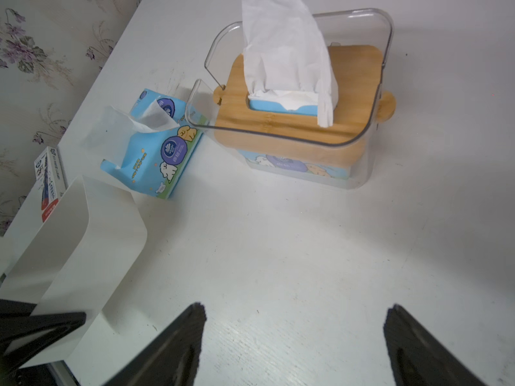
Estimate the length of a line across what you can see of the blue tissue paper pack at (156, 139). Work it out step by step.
Real span ~ 13.2 cm
Endpoints: (130, 188), (179, 100)
Span in the image = sqrt((179 - 130)**2 + (188 - 100)**2) = 101 px
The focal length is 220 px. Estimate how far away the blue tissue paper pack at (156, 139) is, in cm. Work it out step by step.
Depth = focal length * real span / span in the image = 220 * 13.2 / 101 = 28.8 cm
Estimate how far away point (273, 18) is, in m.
0.176
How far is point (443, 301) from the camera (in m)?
0.199
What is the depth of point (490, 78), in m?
0.239
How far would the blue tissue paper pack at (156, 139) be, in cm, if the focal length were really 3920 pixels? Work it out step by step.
Depth = focal length * real span / span in the image = 3920 * 13.2 / 101 = 512.3 cm
